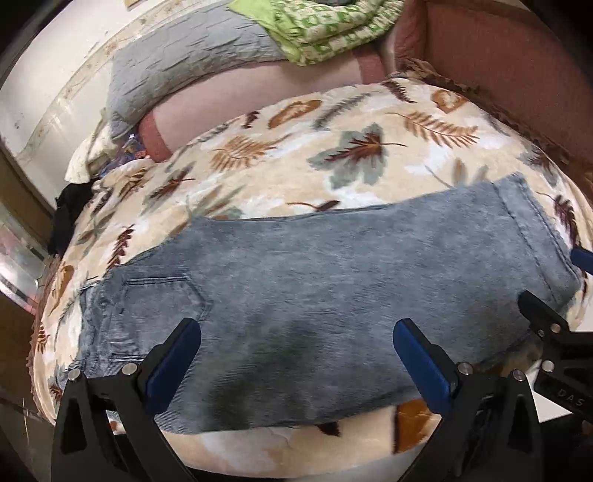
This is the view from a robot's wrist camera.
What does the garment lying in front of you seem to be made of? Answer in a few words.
Faded denim
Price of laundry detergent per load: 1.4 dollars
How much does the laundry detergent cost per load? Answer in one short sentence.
The laundry detergent costs 1.4 dollars per load.
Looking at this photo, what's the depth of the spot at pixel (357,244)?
20.6 cm
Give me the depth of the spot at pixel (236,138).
46.0 cm
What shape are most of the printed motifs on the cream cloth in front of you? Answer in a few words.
Leaf shapes
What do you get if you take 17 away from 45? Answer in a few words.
Twenty-eight
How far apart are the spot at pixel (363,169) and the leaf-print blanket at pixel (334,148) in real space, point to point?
7.4 cm
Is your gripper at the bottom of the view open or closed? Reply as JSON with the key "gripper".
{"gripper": "open"}
